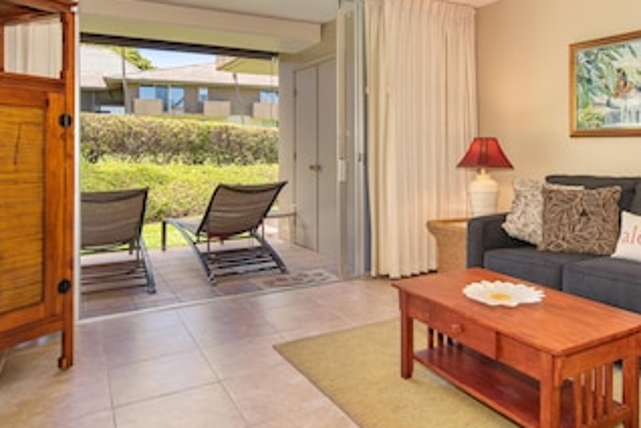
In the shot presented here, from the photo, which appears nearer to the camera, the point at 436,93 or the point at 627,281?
the point at 627,281

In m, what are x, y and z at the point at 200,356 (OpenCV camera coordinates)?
(-0.62, 0.74, 2.78)

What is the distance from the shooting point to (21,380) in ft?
8.44

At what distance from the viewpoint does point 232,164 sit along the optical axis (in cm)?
725

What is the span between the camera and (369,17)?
4.08 m

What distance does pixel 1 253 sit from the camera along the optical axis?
7.74 ft

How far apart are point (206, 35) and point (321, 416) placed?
451cm

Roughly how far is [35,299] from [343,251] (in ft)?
7.60

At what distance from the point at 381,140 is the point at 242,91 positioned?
347 cm

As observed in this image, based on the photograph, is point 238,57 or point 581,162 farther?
point 238,57

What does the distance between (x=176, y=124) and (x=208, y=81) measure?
723 mm

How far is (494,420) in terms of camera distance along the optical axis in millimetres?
2032

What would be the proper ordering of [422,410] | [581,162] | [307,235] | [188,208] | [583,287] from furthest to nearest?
[188,208]
[307,235]
[581,162]
[583,287]
[422,410]

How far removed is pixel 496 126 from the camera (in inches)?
173

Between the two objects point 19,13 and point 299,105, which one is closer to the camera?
point 19,13

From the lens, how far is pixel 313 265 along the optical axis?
16.2ft

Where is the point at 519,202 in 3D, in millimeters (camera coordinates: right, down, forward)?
(1347, -84, 3300)

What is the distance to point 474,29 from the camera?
4.52 metres

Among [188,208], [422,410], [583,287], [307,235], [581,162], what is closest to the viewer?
[422,410]

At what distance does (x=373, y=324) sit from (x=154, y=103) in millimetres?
4660

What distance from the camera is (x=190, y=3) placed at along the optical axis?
466 centimetres

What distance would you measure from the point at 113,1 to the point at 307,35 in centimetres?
188

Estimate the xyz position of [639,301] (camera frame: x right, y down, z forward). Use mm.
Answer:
(1502, 404, 2290)
